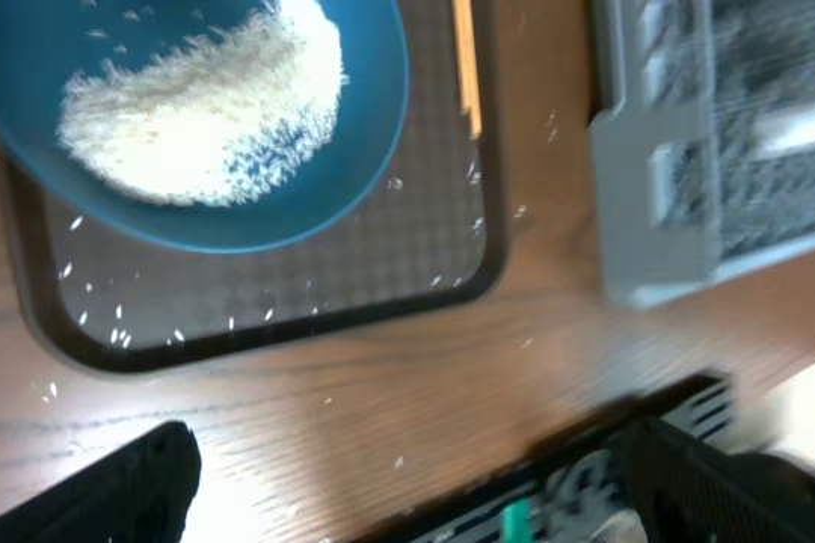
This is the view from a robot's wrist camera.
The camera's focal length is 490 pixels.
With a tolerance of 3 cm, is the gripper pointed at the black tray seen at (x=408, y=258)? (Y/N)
N
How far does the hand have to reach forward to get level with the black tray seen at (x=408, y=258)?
24.2 cm
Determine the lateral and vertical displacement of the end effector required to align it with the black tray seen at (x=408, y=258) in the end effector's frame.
right: 0.2 cm; down: 7.0 cm
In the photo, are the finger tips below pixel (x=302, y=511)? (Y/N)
N
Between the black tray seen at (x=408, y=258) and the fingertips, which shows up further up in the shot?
the black tray seen at (x=408, y=258)
